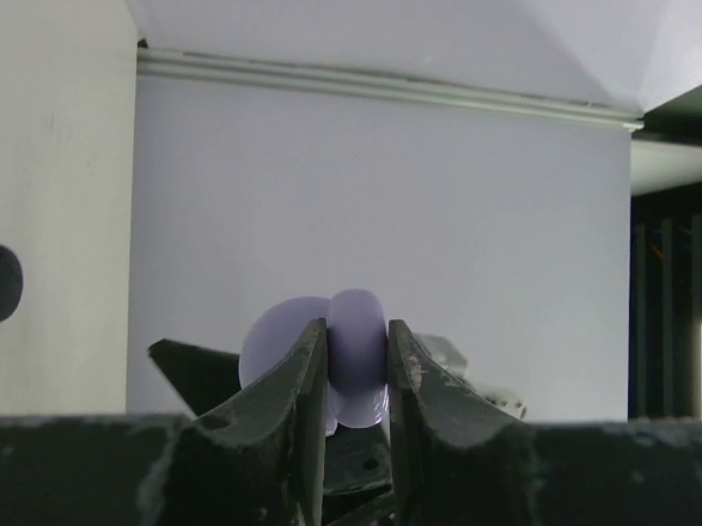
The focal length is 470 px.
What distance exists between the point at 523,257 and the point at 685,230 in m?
1.61

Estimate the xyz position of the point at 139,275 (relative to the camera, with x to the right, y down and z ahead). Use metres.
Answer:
(-0.324, 0.019, 0.720)

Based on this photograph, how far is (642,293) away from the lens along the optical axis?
208.9 cm

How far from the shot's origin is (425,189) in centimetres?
82.6

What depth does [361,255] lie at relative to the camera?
79.8 centimetres

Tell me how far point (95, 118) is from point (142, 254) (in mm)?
264

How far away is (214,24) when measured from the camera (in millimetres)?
665

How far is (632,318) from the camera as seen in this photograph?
82.55 inches

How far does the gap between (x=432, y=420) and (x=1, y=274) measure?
30.4 cm

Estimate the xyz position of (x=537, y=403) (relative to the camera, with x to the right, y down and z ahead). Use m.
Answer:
(0.351, 0.265, 0.860)

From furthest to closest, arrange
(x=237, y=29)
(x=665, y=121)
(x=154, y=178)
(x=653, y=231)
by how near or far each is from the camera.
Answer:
1. (x=653, y=231)
2. (x=665, y=121)
3. (x=154, y=178)
4. (x=237, y=29)

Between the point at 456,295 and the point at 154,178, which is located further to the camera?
the point at 456,295

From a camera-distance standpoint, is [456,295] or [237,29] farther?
[456,295]

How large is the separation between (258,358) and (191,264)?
0.62 m

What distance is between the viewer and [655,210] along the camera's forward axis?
2.09 metres

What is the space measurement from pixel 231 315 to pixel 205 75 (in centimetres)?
38.2

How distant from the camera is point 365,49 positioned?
724 mm

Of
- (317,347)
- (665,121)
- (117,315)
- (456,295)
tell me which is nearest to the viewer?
(317,347)

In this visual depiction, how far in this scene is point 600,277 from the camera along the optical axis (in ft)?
2.95

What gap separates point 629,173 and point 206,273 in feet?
2.75

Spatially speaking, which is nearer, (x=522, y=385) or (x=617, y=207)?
(x=522, y=385)

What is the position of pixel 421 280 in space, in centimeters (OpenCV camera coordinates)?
(12.4, 3.1, 82.0)

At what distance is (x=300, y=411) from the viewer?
3.40 inches
